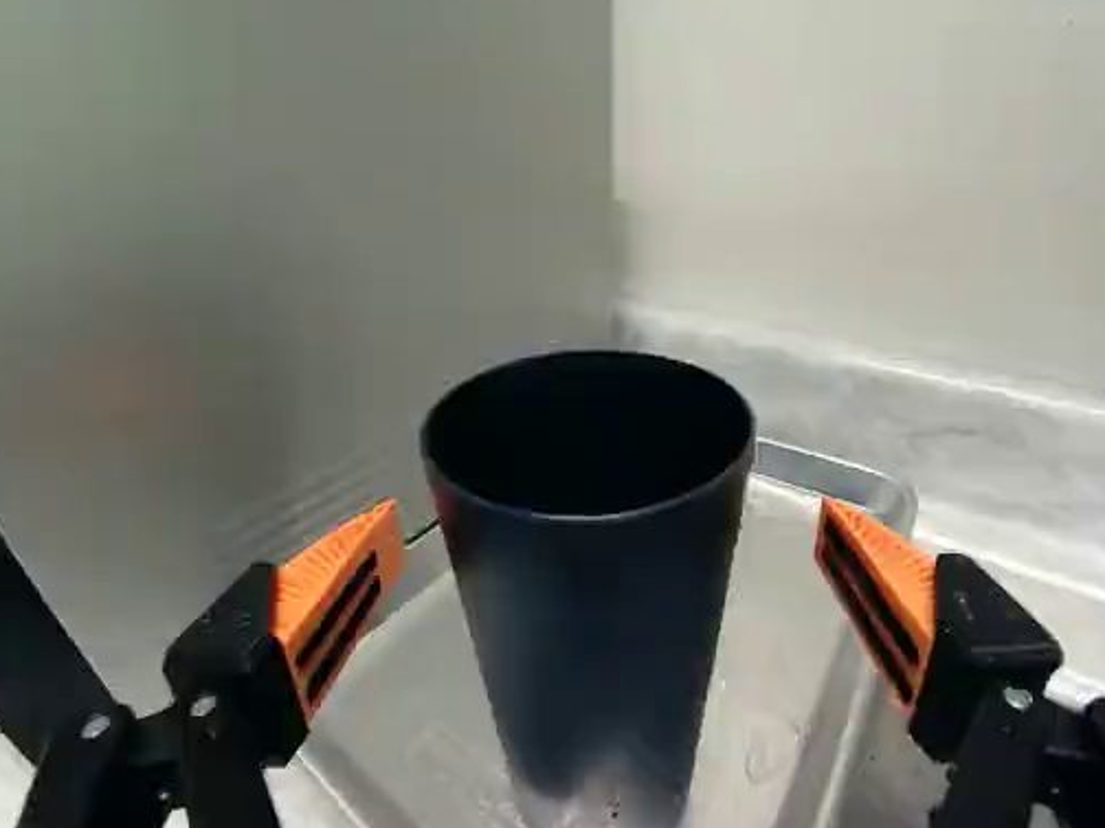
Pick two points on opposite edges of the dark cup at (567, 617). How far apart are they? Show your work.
True span ≈ 6.8 cm
Endpoints: (473, 643), (727, 574)
Span in the image = √((727 - 473)² + (643 - 574)²) = 263 px
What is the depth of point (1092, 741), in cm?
9.8
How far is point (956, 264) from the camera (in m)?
0.331
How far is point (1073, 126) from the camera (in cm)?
27.7
